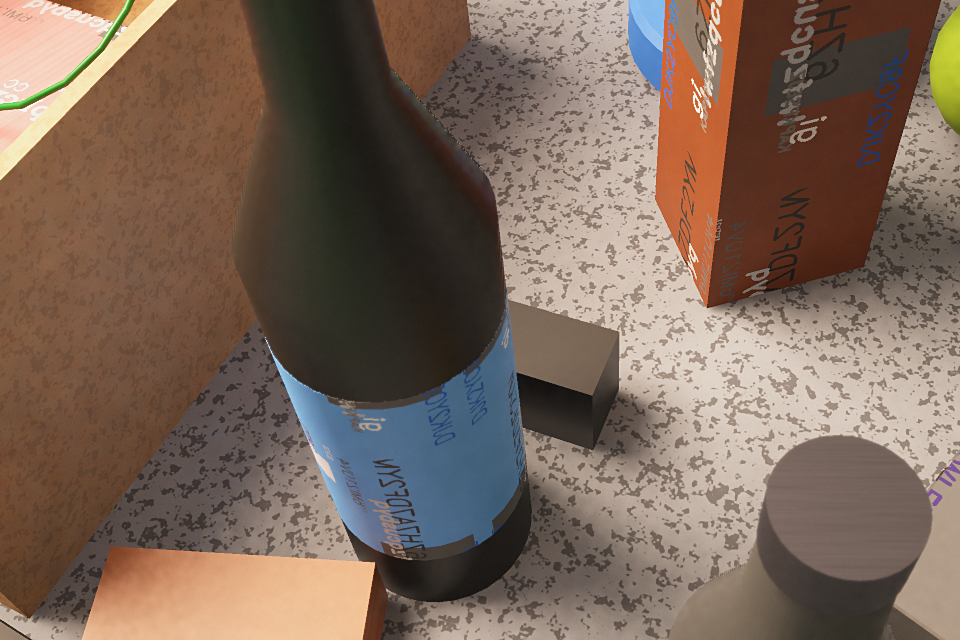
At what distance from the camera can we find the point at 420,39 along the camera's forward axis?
597mm

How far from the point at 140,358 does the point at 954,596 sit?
31.7cm

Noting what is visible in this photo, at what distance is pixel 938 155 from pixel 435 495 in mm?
333

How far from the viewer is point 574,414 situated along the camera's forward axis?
1.543 feet

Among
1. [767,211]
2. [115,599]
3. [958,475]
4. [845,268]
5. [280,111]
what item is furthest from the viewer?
[845,268]

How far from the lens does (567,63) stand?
629 mm

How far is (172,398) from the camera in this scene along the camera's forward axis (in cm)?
50.4

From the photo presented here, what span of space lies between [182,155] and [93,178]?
1.91 inches

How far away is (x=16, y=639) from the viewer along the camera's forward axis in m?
0.419

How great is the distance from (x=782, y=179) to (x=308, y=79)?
0.258 m

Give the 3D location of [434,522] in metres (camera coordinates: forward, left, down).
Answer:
(0.398, 0.016, 0.070)

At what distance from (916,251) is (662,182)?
12.1 centimetres

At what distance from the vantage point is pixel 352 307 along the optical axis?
11.84 inches

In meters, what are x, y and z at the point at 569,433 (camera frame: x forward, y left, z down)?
(0.485, -0.038, 0.048)

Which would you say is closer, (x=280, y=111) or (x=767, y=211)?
(x=280, y=111)

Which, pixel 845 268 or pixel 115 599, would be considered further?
pixel 845 268

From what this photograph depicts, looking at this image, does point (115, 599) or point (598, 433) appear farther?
point (598, 433)

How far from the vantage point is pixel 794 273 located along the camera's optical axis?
52.0 cm

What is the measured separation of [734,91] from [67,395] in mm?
274

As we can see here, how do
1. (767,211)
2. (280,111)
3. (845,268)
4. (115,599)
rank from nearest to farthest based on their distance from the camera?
(280,111) < (115,599) < (767,211) < (845,268)

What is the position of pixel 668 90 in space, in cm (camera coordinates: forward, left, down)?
(49.6, -8.1, -9.9)

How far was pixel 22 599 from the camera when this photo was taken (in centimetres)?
45.7

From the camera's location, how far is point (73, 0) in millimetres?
696
